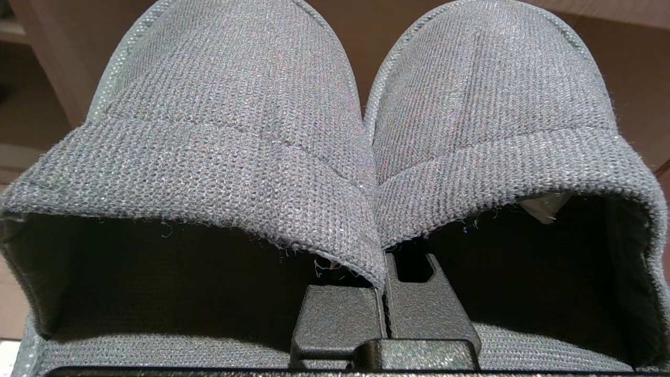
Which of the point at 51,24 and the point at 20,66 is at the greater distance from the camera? the point at 20,66
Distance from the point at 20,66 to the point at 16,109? ~23.2 cm
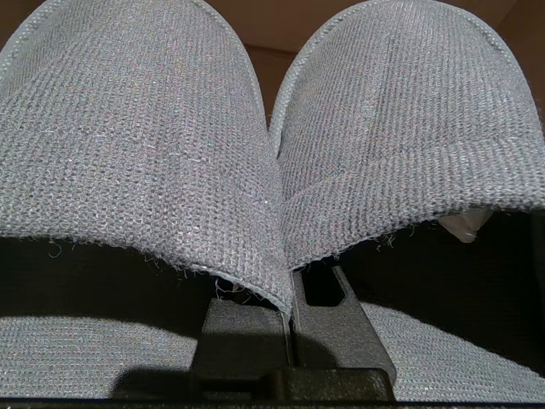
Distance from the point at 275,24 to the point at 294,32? ~6.1 cm
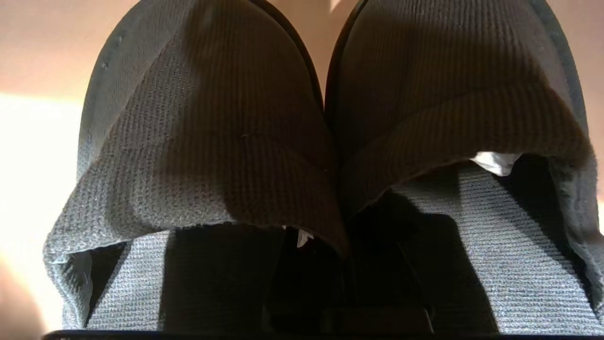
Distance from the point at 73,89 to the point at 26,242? ~19.8 cm
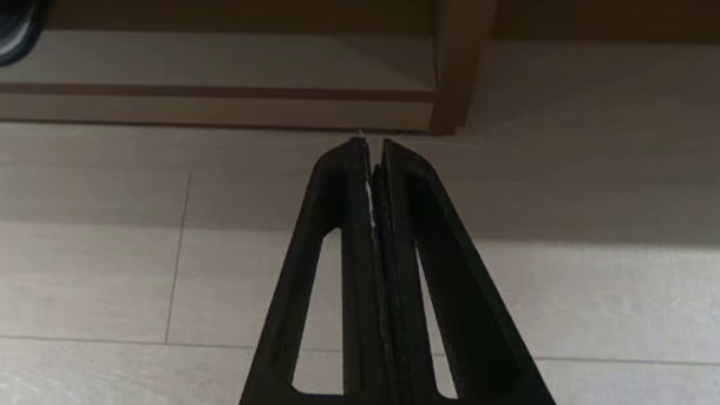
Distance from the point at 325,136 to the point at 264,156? ~6.9 cm
